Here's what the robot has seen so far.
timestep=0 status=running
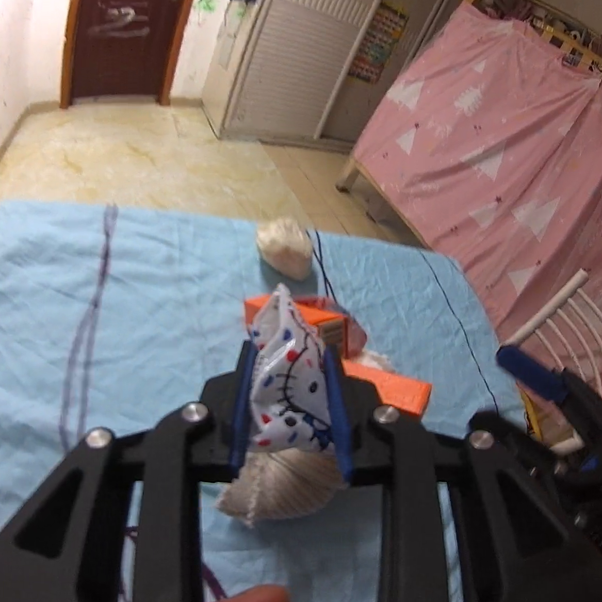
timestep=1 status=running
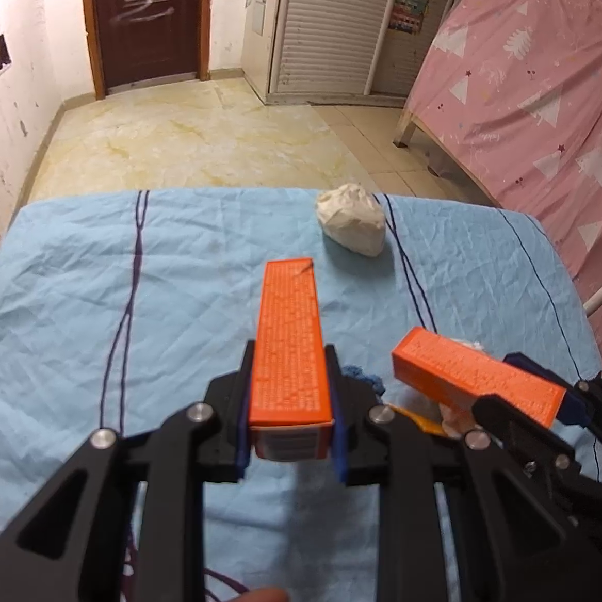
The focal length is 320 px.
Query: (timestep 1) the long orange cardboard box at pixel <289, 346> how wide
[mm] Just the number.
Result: 23
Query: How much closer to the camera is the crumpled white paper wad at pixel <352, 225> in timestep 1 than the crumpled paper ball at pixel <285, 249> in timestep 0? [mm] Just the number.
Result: 55
